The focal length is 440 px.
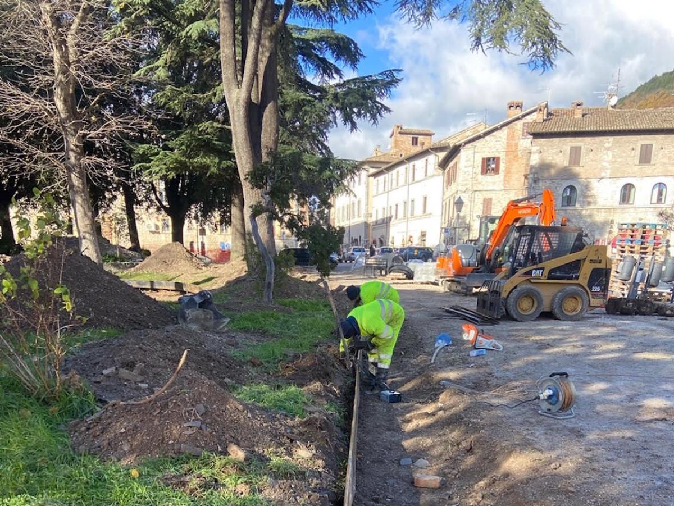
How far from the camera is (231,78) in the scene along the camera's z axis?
12.0m

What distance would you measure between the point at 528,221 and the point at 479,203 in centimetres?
2161

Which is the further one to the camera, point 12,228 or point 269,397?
point 12,228

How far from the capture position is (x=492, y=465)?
373 cm

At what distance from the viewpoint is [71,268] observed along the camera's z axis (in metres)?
7.74

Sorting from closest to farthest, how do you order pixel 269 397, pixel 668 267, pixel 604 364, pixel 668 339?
pixel 269 397, pixel 604 364, pixel 668 339, pixel 668 267

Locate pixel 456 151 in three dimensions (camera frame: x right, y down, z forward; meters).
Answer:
(9.47, -8.03, 34.81)

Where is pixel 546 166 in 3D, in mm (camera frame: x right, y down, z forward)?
(15263, -6293, 31906)

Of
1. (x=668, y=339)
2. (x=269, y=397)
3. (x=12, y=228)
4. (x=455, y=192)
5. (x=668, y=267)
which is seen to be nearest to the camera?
(x=269, y=397)

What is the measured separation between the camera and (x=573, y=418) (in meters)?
4.60

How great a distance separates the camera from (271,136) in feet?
43.6

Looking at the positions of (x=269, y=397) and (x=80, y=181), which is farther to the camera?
(x=80, y=181)

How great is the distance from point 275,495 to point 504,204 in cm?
3458

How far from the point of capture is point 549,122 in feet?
107

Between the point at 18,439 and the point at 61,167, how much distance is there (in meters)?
12.1

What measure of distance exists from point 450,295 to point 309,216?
7913 millimetres

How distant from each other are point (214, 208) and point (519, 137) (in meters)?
23.3

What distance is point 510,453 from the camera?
3.77 meters

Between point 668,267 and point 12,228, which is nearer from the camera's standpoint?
point 668,267

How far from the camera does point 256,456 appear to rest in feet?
10.4

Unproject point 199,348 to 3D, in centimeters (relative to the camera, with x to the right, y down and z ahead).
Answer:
(-169, 117, 538)

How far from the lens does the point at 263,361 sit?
5734 mm

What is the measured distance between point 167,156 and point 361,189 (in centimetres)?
4115
